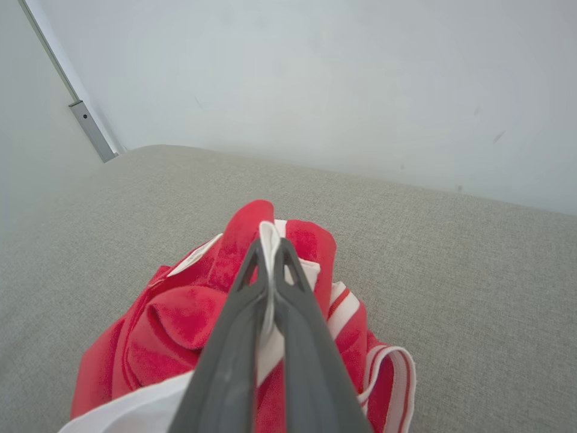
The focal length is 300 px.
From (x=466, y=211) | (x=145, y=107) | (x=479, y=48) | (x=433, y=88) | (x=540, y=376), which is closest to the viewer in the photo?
(x=540, y=376)

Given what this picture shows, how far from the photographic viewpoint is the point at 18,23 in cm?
68.1

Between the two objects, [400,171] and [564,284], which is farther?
[400,171]

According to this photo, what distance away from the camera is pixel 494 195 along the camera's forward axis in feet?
1.392

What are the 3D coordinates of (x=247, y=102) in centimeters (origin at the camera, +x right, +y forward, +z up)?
(-7.7, 55.7, 21.7)

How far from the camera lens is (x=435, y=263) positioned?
0.760 ft

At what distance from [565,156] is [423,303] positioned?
310 mm

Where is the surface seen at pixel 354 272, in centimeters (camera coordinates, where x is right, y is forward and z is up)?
(5.2, 23.3, -4.4)

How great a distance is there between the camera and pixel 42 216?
400 mm

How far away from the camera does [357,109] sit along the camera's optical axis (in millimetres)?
452

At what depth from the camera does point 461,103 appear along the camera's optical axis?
1.230ft

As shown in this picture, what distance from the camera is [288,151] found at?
579mm

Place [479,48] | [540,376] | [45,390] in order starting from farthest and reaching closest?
[479,48] → [45,390] → [540,376]

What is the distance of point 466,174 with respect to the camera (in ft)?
1.406

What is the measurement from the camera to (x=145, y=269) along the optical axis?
0.886ft

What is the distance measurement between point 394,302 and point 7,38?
103.3 cm

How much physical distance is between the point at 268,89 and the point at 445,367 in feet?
1.579

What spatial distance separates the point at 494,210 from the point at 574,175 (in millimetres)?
182

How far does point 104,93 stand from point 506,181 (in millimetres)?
950

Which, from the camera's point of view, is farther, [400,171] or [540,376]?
[400,171]

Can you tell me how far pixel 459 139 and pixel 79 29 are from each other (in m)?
0.865

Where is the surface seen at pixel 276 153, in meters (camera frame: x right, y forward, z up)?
(-0.024, 0.598, 0.128)

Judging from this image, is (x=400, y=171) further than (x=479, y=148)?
Yes
